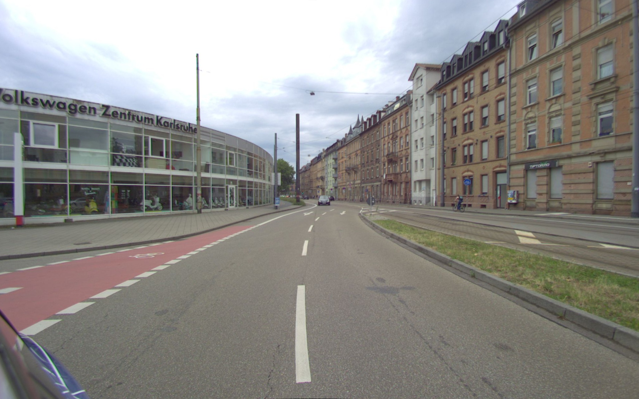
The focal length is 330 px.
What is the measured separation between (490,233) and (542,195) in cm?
1835

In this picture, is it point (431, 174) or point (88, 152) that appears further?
point (431, 174)

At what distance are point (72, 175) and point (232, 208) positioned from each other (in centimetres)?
1376

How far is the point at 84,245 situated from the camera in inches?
442

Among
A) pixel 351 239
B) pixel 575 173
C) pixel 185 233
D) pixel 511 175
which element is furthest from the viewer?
pixel 511 175

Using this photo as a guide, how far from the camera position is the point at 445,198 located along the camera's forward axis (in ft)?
130

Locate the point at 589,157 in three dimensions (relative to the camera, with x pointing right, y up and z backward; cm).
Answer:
(1814, 260, -2192)

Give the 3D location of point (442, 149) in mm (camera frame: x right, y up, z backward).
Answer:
(14871, 5585, -38625)

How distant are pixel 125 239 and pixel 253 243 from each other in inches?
203

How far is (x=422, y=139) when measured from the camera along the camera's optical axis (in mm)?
43747

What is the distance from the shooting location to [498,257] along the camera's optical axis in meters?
6.46

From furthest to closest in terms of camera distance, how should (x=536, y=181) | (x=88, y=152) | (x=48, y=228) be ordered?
1. (x=536, y=181)
2. (x=88, y=152)
3. (x=48, y=228)

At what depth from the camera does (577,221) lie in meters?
17.8

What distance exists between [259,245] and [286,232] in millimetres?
3807

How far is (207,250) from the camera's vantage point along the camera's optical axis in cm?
971

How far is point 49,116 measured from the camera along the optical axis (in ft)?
65.1

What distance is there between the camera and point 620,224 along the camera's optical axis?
16.2 metres

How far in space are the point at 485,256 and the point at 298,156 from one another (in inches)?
1617

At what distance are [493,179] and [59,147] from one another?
34.1 metres

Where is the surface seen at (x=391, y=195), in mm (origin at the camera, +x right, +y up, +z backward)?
(13058, 470, -56315)

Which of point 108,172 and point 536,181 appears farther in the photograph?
point 536,181

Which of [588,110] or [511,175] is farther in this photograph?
[511,175]

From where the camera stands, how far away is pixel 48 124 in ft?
63.5
